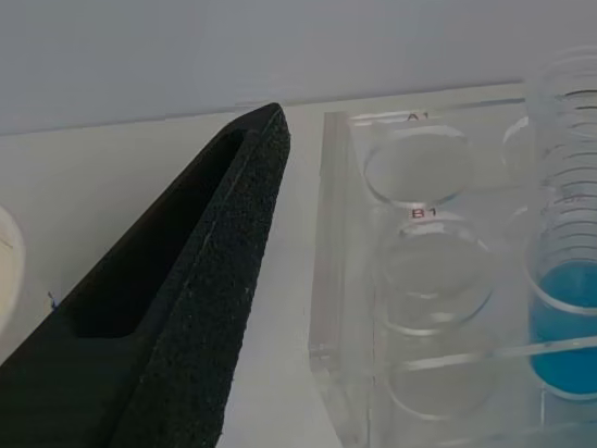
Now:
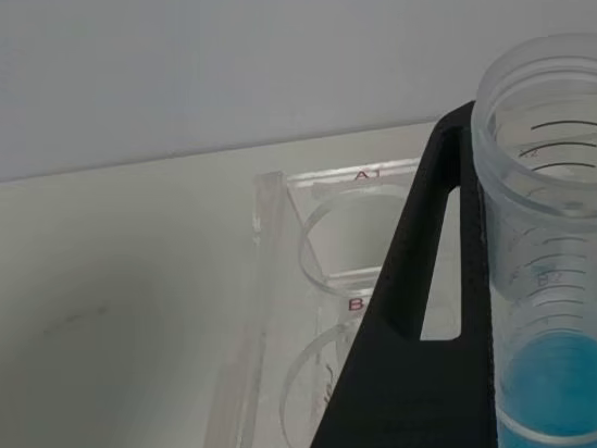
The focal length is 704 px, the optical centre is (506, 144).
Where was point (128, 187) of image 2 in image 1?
[175, 133]
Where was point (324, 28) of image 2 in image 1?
out of view
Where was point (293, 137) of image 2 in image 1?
[325, 92]
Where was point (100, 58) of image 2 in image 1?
[163, 13]
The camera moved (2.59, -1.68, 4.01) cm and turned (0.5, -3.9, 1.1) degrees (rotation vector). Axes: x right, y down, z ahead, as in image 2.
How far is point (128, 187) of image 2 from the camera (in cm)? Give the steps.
In image 1: (175, 133)
Lens distortion: small
Without the rotation = (175, 133) rotated by (-0.5, 3.9, -1.1) degrees = (232, 145)
Disparity in x = 232 - 128 = 104 px
Pixels from centre = 232 - 506 = -274 px
Depth = (focal length * move right - pixels from centre * move ahead) / disparity = (704 * 2.59 - (-274) * 4.01) / 104 = (1823.36 - (-1098.74)) / 104 = 2922.1 / 104 = 28.1 cm
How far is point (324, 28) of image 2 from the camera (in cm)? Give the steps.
In image 1: out of view, so can't triangulate
Estimated depth ≈ 25.1 cm
